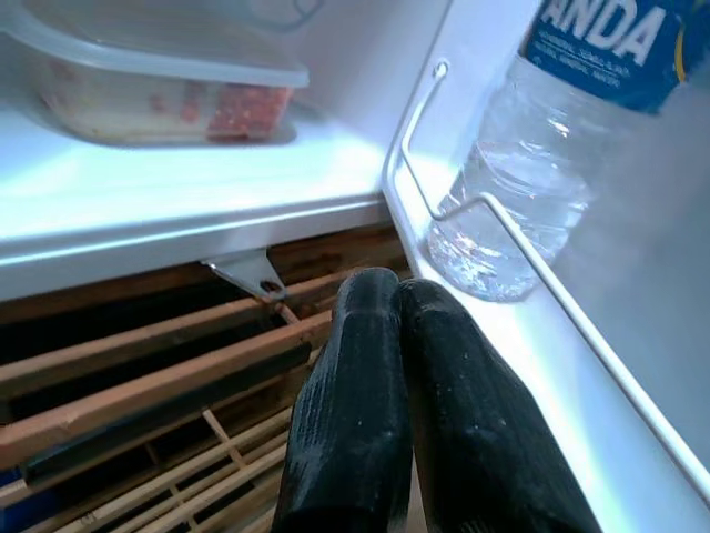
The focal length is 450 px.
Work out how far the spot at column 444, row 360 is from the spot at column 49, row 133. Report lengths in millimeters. It's about 304 millimeters.
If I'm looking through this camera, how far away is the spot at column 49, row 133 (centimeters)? 27.4 centimeters from the camera.
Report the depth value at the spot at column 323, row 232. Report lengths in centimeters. Estimated at 34.4 centimeters.
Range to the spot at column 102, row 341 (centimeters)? That's 22.0 centimeters.
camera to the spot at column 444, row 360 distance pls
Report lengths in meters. The spot at column 444, row 360 sits about 0.065 meters away.
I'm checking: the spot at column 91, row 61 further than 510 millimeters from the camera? No
